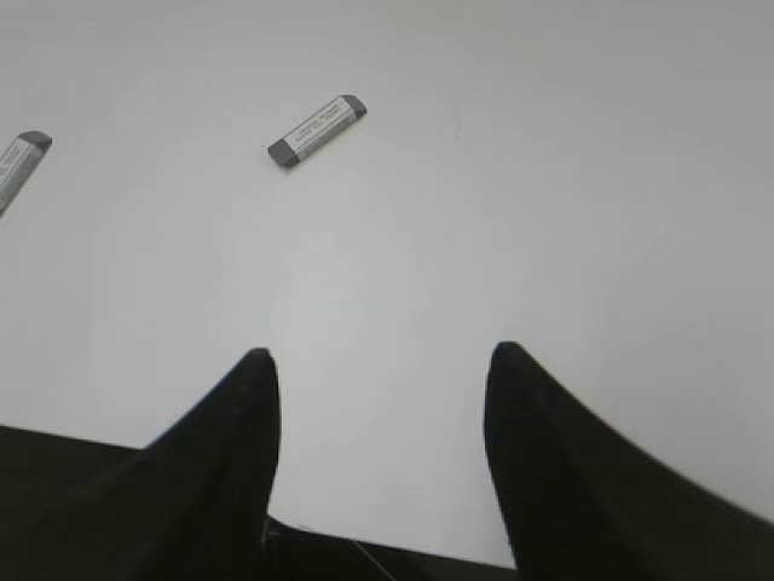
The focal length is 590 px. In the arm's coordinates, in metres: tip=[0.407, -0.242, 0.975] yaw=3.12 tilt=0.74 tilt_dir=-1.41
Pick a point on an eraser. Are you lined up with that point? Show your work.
Eraser: at (345, 109)
Spot straight below the gripper: (437, 428)
Gap right in the picture: about -0.048 m
Gap up in the picture: about 0.184 m
Picture right, in the arm's axes = (cos(yaw), sin(yaw)) = (cos(3.12), sin(3.12)) = (-1.000, 0.022)
Picture up, in the arm's axes = (-sin(yaw), cos(yaw)) = (-0.022, -1.000)
Move = gap right * picture right + gap up * picture up = -0.048 * (-1.000, 0.022) + 0.184 * (-0.022, -1.000) = (0.044, -0.185) m
Goal = tip + move = (0.407, -0.242) + (0.044, -0.185) = (0.451, -0.427) m
Length of the move = sqrt(0.044^2 + (-0.185)^2) = 0.190 m
Lined up (within 0.02 m)? 0.190 >= 0.02, so no
